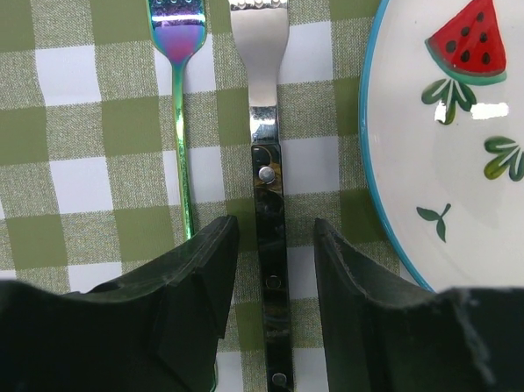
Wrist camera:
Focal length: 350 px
How far across, left or right, is the iridescent fork at (176, 8) from the jaws (cm)? Roughly is fine. Leave out the unit. Positive means right.
-4
What's the distance between the gripper's fingertips and the silver fork at (258, 17) (cm)? Roughly is fine. Leave out the unit.
9
